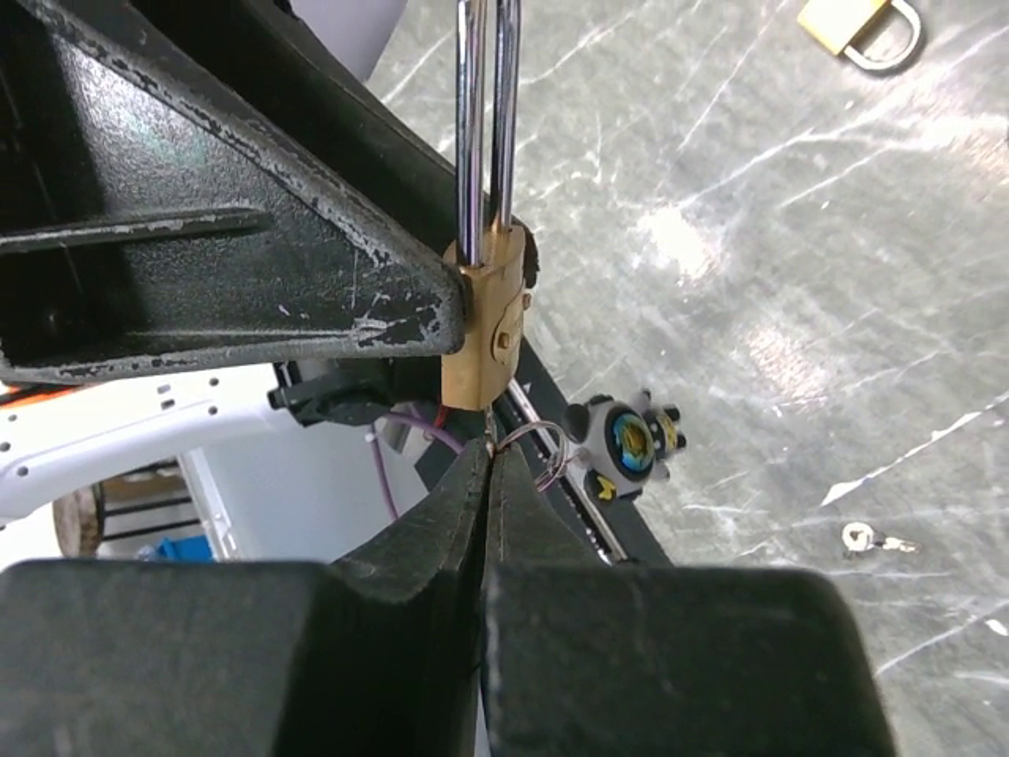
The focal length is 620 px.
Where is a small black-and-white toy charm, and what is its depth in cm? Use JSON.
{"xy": [625, 440], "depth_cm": 17.6}
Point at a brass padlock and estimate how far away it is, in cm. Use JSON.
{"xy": [836, 22], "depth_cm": 30.7}
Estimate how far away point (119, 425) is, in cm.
37.5
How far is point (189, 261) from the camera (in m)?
0.106
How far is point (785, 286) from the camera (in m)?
0.340
